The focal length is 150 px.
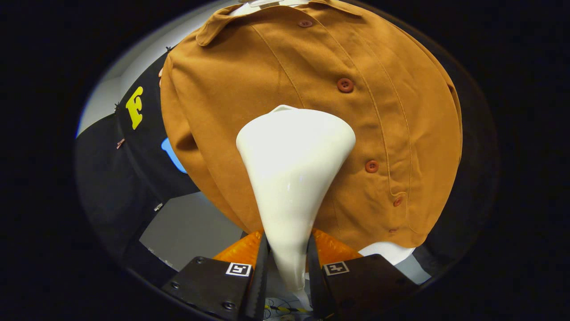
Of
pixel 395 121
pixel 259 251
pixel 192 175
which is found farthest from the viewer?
pixel 192 175

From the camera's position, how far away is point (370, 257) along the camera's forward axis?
60 mm

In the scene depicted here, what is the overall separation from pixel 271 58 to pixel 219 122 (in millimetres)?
99

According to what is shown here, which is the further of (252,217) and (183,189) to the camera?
(183,189)

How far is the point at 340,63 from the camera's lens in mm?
102

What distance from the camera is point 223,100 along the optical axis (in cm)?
13.2

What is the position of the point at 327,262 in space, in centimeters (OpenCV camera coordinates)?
(2.5, 6.9, 7.0)

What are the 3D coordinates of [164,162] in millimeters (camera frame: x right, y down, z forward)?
(-868, -29, 743)

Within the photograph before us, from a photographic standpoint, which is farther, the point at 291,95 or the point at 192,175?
the point at 192,175

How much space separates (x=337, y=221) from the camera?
184 millimetres

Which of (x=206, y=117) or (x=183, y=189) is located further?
(x=183, y=189)

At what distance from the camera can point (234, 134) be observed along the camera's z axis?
14.8 cm

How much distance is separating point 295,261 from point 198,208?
1.036 ft

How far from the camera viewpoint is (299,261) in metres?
0.100

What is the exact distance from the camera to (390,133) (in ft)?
0.414

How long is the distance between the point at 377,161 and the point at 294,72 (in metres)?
0.140

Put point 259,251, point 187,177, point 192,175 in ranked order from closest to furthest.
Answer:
point 259,251, point 192,175, point 187,177

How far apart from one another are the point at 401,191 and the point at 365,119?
4.80 inches

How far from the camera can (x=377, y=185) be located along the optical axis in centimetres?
15.4

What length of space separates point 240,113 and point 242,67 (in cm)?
6.2

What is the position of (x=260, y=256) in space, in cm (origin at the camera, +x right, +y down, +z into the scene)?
(-2.0, 7.3, 8.3)

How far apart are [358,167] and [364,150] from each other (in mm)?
24

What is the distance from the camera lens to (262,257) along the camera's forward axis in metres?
0.081
